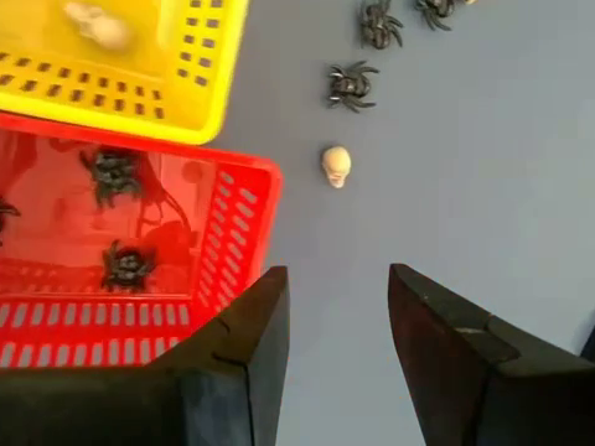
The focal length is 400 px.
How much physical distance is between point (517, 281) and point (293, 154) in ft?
0.788

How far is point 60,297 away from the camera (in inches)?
8.13

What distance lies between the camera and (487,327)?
69 millimetres

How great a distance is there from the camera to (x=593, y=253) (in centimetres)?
36.7

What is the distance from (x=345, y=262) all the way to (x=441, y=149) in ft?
0.320

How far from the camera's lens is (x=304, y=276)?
0.261 metres

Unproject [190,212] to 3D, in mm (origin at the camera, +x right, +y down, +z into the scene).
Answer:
(-57, -6, 216)

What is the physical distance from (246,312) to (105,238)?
0.510ft

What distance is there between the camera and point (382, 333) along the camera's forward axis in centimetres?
30.7

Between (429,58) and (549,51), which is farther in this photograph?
(549,51)

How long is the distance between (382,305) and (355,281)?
35mm

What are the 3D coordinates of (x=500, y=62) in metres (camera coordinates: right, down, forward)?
(0.129, -0.102, 0.253)

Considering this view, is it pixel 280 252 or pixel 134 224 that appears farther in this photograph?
pixel 280 252

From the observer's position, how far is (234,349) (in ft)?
0.208

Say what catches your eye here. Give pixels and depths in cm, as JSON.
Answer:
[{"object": "red basket", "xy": [89, 236], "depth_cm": 20.2}, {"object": "white skull", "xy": [91, 20], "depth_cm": 15.7}, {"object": "yellow basket", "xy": [51, 62], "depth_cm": 16.4}]

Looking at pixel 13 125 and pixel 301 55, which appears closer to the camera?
pixel 13 125

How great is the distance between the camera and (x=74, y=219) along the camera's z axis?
0.644ft

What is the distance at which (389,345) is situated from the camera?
314 millimetres
